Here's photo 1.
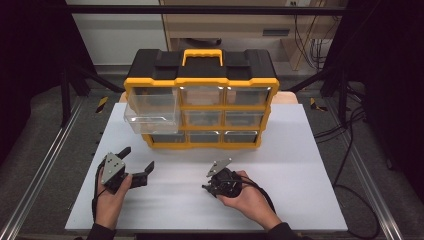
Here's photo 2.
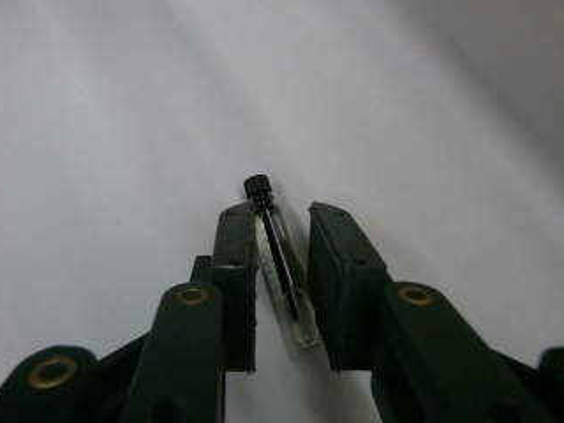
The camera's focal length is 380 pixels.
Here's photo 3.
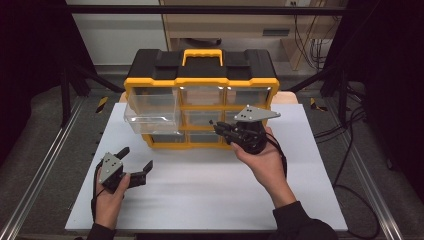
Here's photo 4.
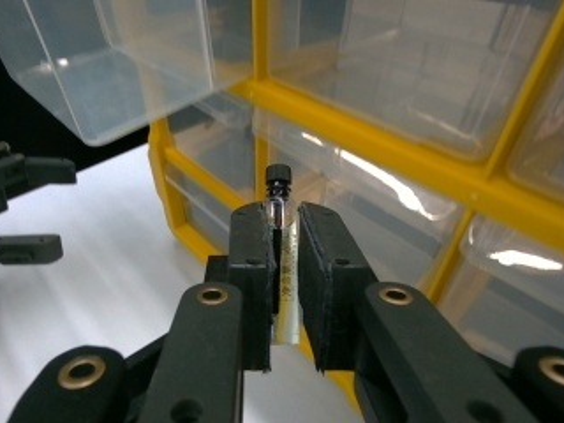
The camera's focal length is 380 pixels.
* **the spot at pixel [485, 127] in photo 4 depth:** 14 cm.
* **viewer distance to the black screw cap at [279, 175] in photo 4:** 10 cm.
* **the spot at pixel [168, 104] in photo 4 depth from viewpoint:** 18 cm.
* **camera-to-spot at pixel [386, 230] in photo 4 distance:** 20 cm.
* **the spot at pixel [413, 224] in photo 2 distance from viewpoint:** 12 cm.
